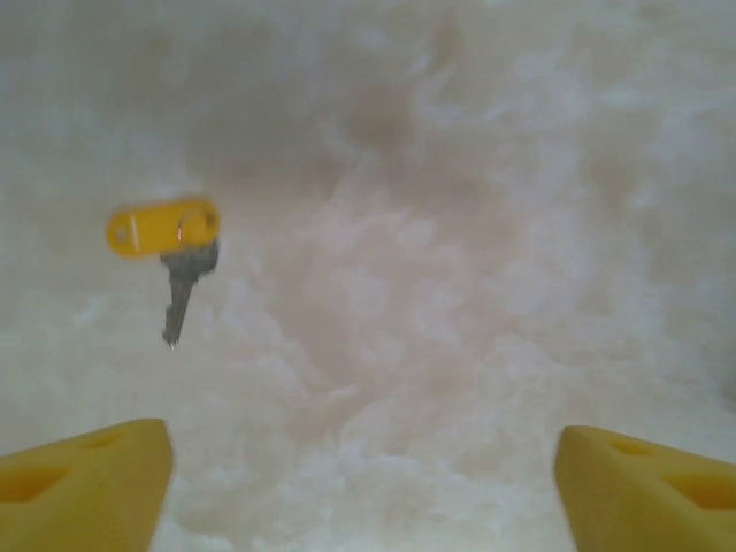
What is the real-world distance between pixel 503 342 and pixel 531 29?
0.170 m

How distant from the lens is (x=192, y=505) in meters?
0.200

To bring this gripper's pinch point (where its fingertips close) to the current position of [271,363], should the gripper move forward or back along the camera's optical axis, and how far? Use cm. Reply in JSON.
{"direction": "forward", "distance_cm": 11.6}

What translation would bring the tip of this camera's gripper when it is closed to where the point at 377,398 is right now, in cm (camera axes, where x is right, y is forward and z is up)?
(0.8, 12.3, -2.3)

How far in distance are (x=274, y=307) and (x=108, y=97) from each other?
12.2 cm

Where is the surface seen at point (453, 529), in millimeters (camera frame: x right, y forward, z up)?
(46, 220, -122)

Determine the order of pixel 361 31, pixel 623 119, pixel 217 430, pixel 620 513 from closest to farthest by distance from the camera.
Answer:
pixel 620 513 → pixel 217 430 → pixel 361 31 → pixel 623 119

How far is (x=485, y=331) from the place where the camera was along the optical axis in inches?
9.01

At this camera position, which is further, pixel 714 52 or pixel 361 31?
pixel 714 52

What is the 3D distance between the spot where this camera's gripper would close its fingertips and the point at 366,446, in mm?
129

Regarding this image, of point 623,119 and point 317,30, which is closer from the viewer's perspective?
point 317,30

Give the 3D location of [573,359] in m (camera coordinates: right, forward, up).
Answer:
(0.112, 0.237, -0.042)

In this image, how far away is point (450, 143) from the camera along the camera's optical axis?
23.1 centimetres

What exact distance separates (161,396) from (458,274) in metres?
0.151

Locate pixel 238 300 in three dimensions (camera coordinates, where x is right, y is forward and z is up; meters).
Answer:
(-0.056, 0.209, -0.010)

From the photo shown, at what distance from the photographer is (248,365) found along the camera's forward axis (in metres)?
0.208

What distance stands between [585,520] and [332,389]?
14.2cm

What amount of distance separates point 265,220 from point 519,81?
154 millimetres

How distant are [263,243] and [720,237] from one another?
25.7cm

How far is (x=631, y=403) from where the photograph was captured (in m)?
0.241

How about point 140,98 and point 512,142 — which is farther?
point 512,142

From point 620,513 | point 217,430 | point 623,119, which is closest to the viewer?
point 620,513

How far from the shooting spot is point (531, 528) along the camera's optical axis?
0.227 m

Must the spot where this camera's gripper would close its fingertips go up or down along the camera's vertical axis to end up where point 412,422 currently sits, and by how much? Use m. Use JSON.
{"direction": "down", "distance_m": 0.035}

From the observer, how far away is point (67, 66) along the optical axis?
20.1cm

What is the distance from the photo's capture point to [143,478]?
8.4 cm

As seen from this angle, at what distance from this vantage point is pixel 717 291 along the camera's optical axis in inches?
10.04
